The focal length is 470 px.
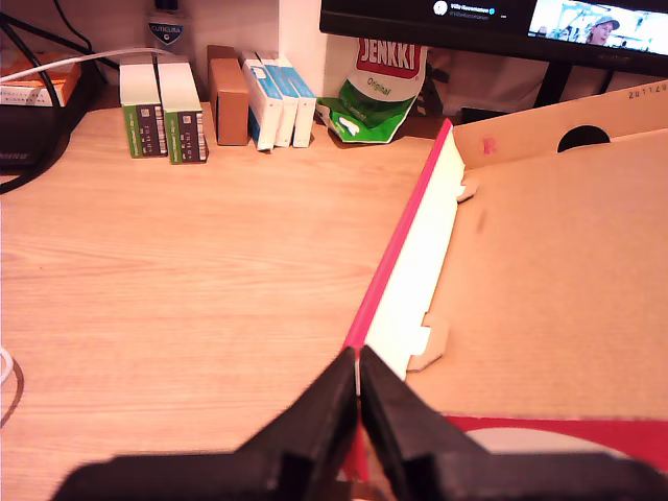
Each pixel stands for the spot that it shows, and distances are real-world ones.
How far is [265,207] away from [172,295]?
0.123 m

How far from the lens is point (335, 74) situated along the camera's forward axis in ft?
1.873

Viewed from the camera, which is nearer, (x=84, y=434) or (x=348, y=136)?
(x=84, y=434)

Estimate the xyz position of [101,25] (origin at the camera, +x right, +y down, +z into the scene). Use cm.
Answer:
(-26.5, -25.6, 51.5)

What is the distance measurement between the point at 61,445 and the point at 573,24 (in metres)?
0.496

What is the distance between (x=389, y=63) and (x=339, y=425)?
0.501 metres

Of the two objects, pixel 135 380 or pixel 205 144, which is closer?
pixel 135 380

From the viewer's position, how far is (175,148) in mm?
419

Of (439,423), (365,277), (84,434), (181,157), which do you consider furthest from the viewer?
(181,157)

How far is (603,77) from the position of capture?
599 mm

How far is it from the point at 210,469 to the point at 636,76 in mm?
697

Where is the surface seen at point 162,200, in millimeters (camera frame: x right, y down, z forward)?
(-148, -48, 381)

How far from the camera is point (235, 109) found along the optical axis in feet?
1.481

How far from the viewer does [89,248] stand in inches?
12.76

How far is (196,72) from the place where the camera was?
0.555 m

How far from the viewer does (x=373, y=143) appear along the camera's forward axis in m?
0.519

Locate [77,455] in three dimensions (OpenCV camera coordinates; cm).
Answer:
(-12.0, 8.8, 21.2)

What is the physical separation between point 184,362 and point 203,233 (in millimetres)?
122

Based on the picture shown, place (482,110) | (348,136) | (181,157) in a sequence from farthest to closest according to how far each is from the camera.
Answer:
(482,110), (348,136), (181,157)

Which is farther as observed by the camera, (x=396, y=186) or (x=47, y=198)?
(x=396, y=186)

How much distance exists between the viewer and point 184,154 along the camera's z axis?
0.425 m

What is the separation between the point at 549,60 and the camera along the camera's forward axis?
1.477ft

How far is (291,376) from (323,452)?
184mm
